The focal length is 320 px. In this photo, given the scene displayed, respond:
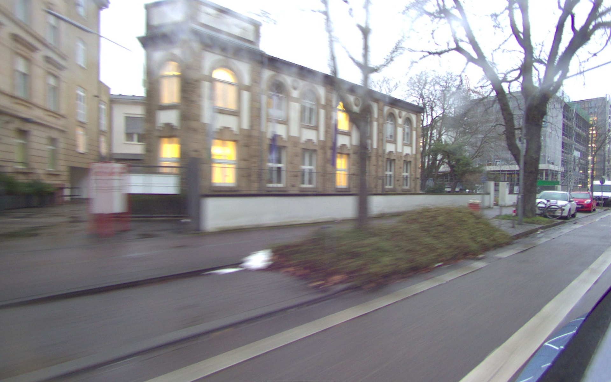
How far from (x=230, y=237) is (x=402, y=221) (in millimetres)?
4675

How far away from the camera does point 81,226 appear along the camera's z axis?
9.16m

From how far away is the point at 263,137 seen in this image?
670 inches

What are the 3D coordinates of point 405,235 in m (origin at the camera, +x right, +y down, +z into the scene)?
(2.35, 1.04, 7.12)

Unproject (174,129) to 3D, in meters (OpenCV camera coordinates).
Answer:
(-5.87, -2.60, 14.65)

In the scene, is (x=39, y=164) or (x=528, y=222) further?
(x=39, y=164)

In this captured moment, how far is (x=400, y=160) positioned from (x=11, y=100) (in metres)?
24.7

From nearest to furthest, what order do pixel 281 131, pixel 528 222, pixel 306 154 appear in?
1. pixel 528 222
2. pixel 281 131
3. pixel 306 154

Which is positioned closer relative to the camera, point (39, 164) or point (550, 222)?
point (550, 222)

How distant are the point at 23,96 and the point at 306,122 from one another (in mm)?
15947

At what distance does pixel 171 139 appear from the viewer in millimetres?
15011

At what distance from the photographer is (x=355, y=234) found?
6.58 metres

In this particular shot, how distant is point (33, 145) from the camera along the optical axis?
18.0m

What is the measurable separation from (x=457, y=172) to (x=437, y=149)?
2854mm

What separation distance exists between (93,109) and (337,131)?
22433 mm

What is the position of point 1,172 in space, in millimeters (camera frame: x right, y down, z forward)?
(-12709, -611, 13369)

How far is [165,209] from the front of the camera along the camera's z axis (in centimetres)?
1118

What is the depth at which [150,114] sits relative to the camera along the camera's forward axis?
49.1 feet

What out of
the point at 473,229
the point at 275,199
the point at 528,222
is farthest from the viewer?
the point at 528,222

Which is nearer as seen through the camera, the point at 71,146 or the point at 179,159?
the point at 179,159

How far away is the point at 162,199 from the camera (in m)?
11.3

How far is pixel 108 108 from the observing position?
28675 mm

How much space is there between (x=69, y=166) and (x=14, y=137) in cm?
970
